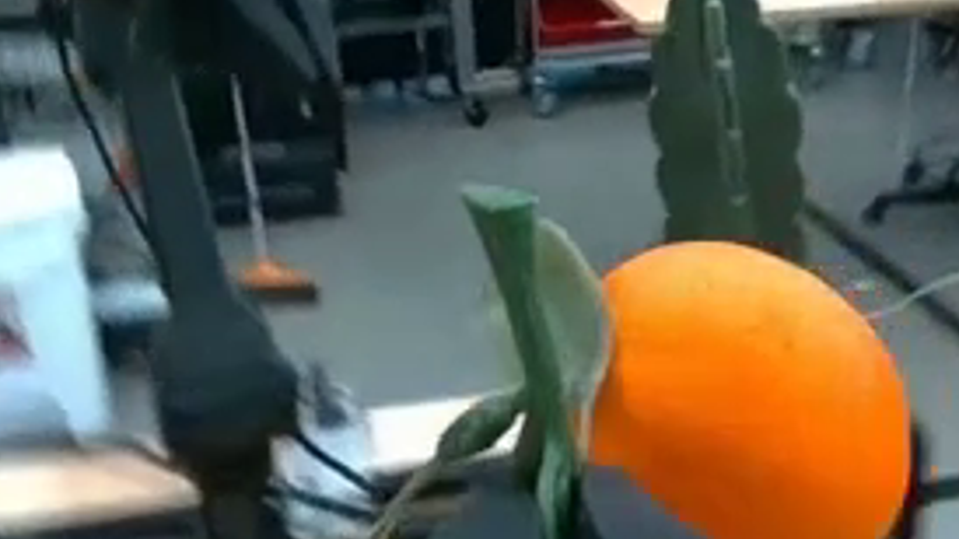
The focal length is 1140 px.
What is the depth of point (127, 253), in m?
2.918
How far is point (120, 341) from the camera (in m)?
2.816
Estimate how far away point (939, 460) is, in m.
2.187
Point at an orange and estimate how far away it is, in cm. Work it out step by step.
Pixel: (750, 418)
Opposite edges: (608, 301), (897, 504)
Size in pixels = √((897 − 608)² + (504 − 301)²) = 353 px
Physical size ≈ 3.9 cm
Depth = focal length × physical size ÷ size in pixels = 1140 × 3.9 ÷ 353 = 12.6 cm
